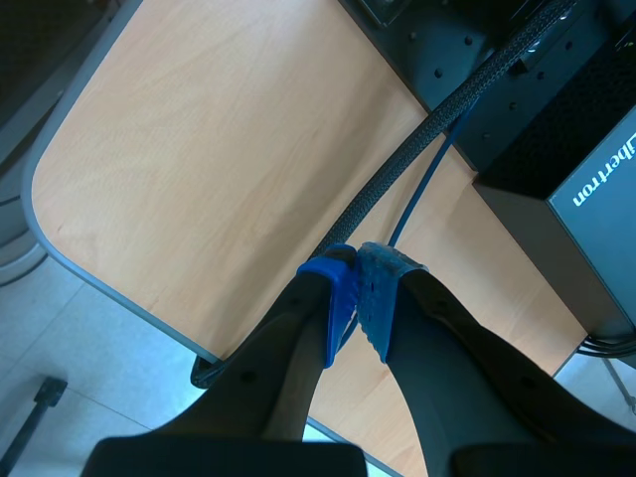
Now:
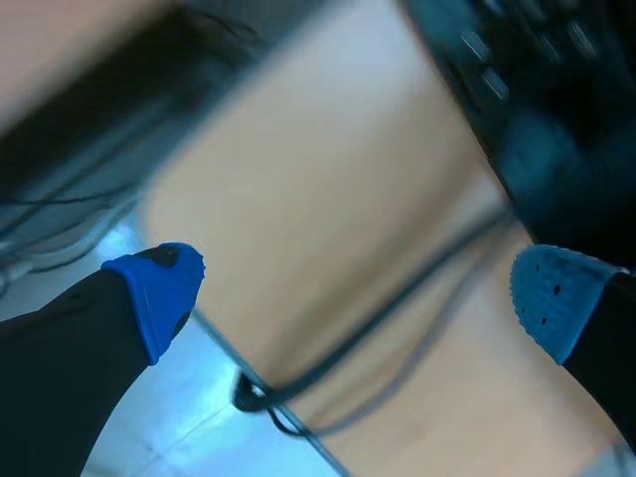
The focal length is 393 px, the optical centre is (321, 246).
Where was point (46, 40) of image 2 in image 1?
out of view
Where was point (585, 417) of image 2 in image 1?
[529, 302]
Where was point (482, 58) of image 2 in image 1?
out of view
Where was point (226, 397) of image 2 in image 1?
hidden
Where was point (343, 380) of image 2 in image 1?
hidden
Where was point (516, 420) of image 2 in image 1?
hidden
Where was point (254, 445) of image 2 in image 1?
hidden
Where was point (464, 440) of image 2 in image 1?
hidden
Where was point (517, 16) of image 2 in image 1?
out of view
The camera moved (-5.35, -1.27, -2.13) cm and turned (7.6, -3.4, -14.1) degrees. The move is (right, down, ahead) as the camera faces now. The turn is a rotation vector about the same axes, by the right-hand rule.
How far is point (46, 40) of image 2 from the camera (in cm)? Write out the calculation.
In image 1: out of view, so can't triangulate
Depth by eye ≈ 24.9 cm
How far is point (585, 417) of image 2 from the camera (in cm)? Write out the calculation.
In image 1: (529, 302)
Lens distortion: small
With the camera's turn undone = (529, 302) rotated by (-7.6, 3.4, 14.1) degrees = (540, 415)
Disparity in x = 540 - 585 = -45 px
Pixels from centre = 540 - 321 = 219 px
Depth = (focal length × move right - pixels from centre × move ahead) / disparity = (393 × (-5.35) - 219 × (-2.13)) / (-45) = (-2102.55 - (-466.47)) / (-45) = -1636.08 / (-45) = 36.4 cm
